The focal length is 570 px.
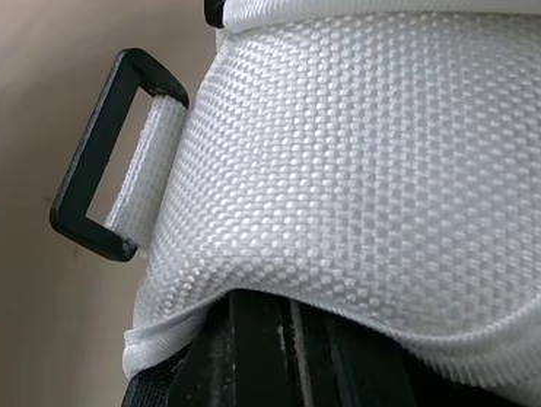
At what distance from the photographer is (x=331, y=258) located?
0.061m

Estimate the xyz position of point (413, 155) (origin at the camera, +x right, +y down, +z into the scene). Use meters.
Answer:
(0.016, -0.005, 0.064)

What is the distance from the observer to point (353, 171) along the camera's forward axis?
2.53 inches

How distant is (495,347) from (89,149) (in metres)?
0.064

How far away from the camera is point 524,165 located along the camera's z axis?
0.064m

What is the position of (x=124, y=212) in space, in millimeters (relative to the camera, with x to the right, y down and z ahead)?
(-20, 1, 77)

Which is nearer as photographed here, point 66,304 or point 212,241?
point 212,241

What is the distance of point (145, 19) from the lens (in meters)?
0.196

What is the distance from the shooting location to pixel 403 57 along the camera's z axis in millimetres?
70

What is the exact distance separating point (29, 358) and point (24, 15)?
164 mm

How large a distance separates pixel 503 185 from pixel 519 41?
0.020m

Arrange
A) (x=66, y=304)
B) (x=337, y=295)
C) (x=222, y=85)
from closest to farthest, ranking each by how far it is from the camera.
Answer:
(x=337, y=295)
(x=222, y=85)
(x=66, y=304)

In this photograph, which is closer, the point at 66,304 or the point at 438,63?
the point at 438,63

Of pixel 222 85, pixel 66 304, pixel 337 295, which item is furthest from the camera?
pixel 66 304

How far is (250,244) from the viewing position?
64 millimetres

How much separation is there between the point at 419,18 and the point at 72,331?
0.092m

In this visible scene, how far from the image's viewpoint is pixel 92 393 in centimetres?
10.8

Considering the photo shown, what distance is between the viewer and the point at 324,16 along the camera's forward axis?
7.3 centimetres

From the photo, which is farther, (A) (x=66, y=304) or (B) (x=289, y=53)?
(A) (x=66, y=304)

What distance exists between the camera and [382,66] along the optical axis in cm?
6.9

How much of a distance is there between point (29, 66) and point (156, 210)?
5.51 inches

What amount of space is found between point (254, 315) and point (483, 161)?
0.030 m

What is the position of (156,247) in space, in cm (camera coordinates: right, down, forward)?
(-1.6, 0.6, 7.8)
